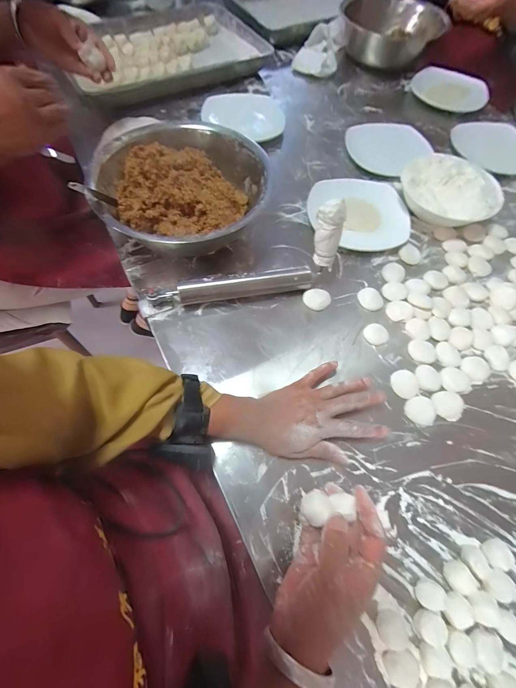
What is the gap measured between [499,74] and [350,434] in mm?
1113

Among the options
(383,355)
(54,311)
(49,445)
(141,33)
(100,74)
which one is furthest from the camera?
(141,33)

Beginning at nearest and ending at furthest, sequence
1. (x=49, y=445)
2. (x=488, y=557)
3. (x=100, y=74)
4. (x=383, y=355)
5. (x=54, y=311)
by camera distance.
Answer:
(x=49, y=445) → (x=488, y=557) → (x=383, y=355) → (x=100, y=74) → (x=54, y=311)

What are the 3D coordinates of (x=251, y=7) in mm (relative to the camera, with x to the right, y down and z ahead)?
(-25, -1070, 977)

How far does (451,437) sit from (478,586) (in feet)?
0.514

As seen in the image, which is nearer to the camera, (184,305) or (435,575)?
(435,575)

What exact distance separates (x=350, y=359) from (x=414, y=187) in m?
0.340

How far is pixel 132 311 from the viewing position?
107.4 centimetres

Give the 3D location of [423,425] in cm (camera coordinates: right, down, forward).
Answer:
(21.9, 11.1, 38.9)

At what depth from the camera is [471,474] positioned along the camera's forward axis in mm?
368

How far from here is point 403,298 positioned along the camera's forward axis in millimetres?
474

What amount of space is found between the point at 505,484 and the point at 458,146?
72.6 centimetres

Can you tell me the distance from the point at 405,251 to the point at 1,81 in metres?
0.638

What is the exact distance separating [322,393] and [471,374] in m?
0.233

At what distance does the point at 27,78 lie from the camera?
41.6cm

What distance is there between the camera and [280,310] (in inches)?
18.13

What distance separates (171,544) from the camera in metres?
0.297

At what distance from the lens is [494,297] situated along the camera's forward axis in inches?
18.82

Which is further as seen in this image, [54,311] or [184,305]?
[54,311]

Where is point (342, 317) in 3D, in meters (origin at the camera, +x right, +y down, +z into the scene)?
(0.130, -0.039, 0.457)

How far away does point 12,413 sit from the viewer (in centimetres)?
18.3

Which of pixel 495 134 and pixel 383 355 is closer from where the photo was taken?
pixel 383 355

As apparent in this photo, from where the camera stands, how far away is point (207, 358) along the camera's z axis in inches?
16.36
